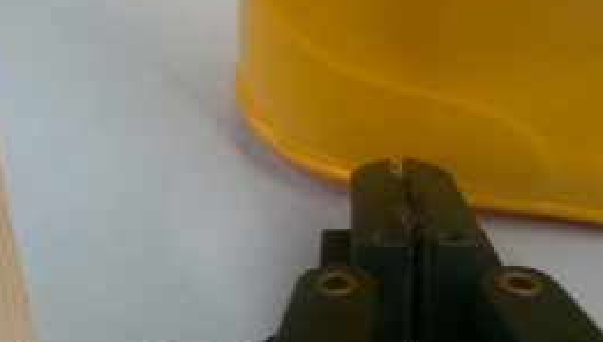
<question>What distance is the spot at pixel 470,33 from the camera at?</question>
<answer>7.9 cm.</answer>
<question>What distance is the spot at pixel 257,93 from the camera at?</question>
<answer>11.2 cm.</answer>
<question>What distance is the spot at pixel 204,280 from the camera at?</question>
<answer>12.6 cm.</answer>
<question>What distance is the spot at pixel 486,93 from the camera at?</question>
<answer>8.5 cm.</answer>
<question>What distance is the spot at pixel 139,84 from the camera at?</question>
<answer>16.0 cm.</answer>
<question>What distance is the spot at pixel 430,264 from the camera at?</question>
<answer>7.4 cm.</answer>
